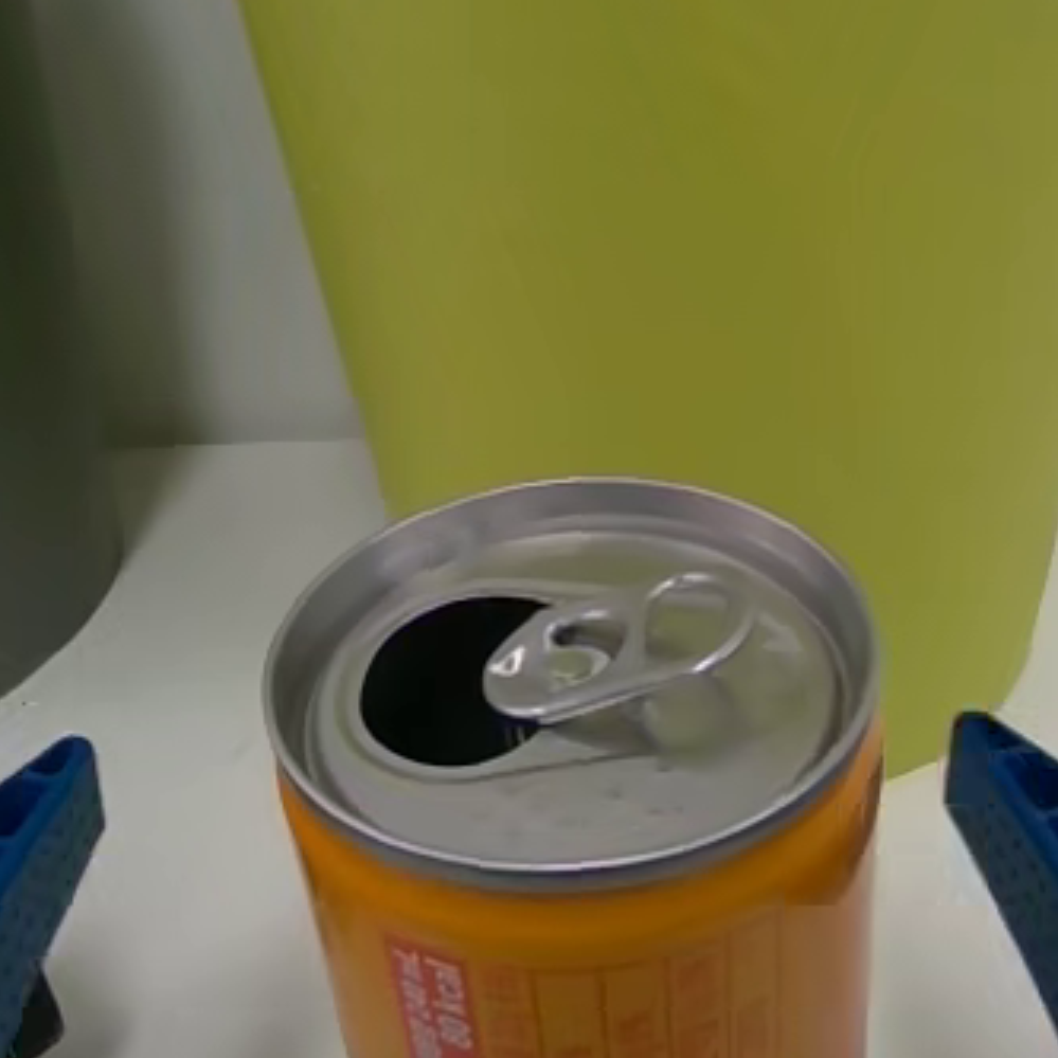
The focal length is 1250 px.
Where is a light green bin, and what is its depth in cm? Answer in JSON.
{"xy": [722, 17], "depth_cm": 17.9}
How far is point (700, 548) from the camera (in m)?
0.116
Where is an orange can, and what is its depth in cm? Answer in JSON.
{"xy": [583, 903], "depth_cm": 8.5}
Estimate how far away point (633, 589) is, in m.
0.111
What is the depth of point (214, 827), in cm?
27.4
